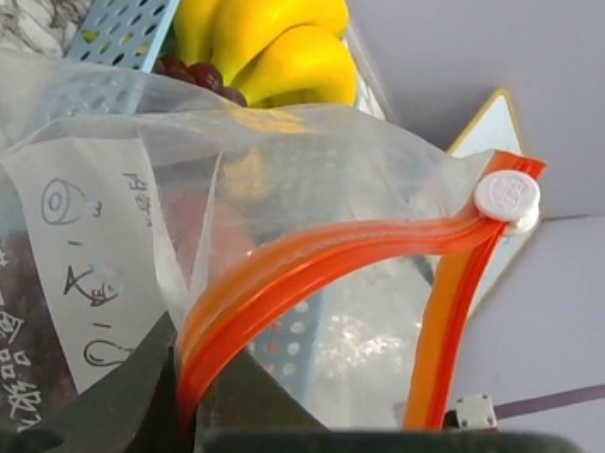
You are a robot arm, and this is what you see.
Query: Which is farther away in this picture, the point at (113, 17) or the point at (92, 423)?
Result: point at (113, 17)
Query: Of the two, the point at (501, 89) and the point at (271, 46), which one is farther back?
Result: point at (501, 89)
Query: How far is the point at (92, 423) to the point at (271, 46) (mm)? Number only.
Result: 315
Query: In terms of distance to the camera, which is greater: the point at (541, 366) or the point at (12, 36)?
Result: point at (541, 366)
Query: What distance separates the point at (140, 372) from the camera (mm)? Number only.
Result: 97
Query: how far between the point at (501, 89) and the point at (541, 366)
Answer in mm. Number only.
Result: 382
